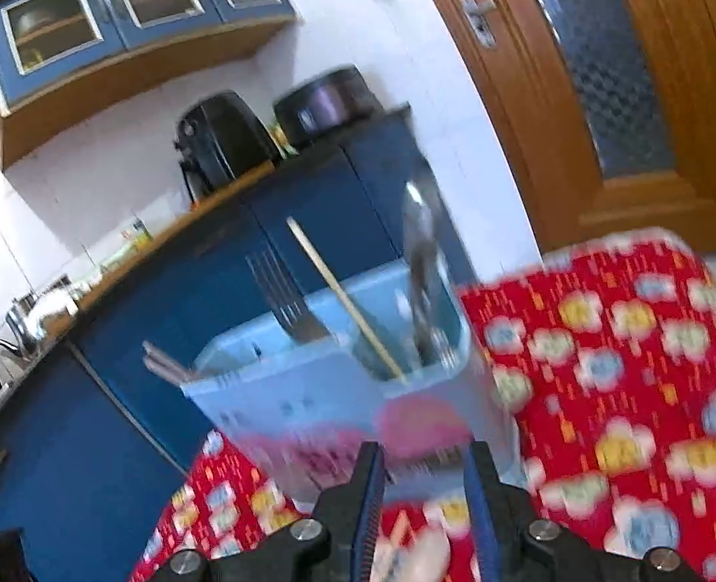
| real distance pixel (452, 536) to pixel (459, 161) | 1.377m. |
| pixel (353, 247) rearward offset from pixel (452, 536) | 0.899m. |
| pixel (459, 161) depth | 1.391m. |
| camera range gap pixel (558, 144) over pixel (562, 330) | 0.821m. |
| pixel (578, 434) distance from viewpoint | 0.225m. |
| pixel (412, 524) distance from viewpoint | 0.224m. |
